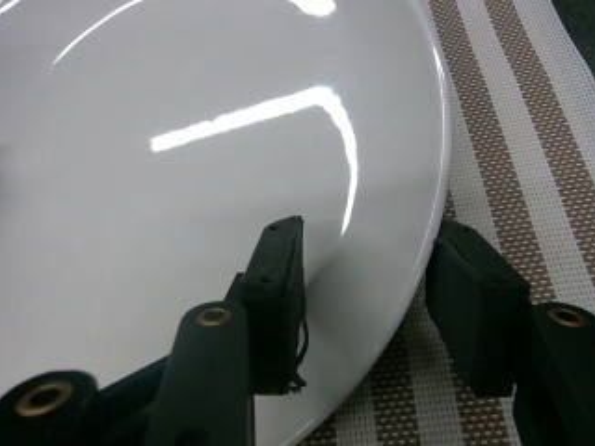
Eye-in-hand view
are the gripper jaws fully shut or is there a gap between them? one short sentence There is a gap between the jaws.
Guess how far the placemat at x=568, y=186 is from the lens. In centimetres, please. approximately 12.7 centimeters
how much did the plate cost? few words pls Can't tell from the photo.
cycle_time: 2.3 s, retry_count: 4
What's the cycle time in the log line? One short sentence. The cycle time is 2.3 s.
i need the depth for the plate at x=168, y=186
In centimetres, please. approximately 14.3 centimeters
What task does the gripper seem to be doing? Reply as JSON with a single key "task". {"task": "grasping the plate by its rim"}
